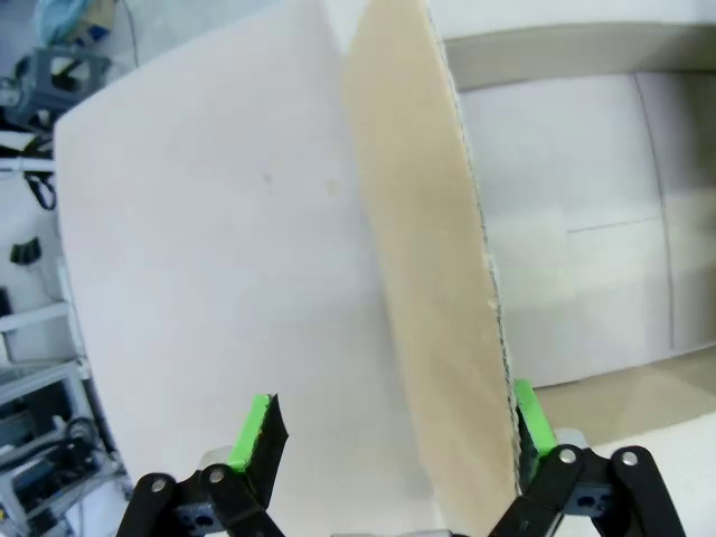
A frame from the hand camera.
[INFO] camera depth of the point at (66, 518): 122.1 cm
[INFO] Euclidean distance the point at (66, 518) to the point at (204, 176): 185.5 cm
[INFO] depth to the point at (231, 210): 35.9 cm
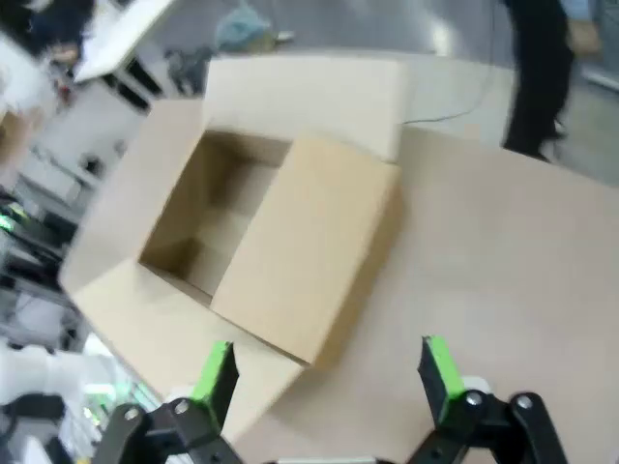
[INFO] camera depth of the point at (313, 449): 40.2 cm
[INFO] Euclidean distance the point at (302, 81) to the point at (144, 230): 46.2 cm
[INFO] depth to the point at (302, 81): 42.4 cm
